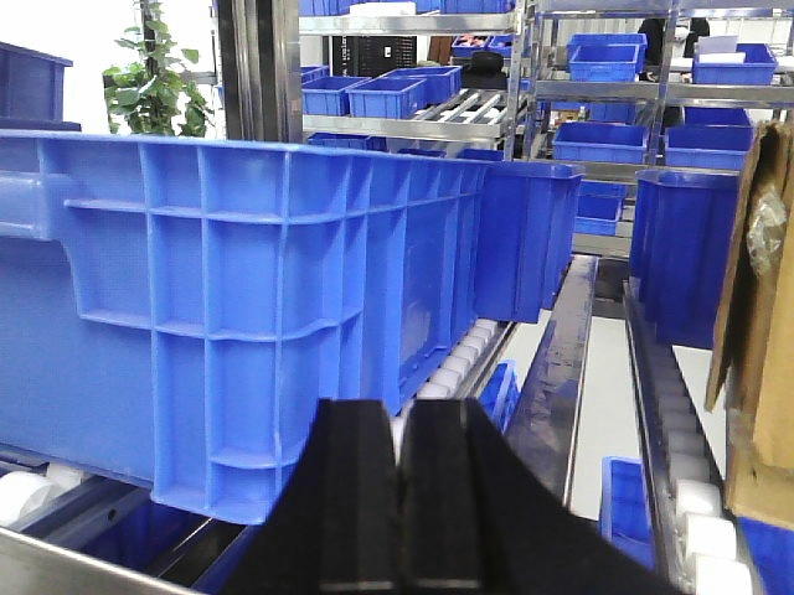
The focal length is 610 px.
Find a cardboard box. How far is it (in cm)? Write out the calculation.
Pixel: (753, 331)
Opposite edges: (749, 153), (749, 516)
Size in the image = 516 − 153 = 363 px
Physical size ≈ 18.5 cm
Depth = focal length × physical size ÷ size in the image = 610 × 18.5 ÷ 363 = 31.1 cm
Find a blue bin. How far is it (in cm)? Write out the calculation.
Pixel: (381, 98)
Opposite edges: (350, 98), (424, 98)
Size in the image = 424 − 350 = 74 px
Physical size ≈ 36.0 cm
Depth = focal length × physical size ÷ size in the image = 610 × 36.0 ÷ 74 = 296.8 cm
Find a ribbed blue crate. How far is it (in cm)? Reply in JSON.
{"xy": [579, 141], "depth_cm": 266.4}
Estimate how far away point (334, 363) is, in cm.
29.6
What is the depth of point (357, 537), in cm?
7.6
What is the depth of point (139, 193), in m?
0.262
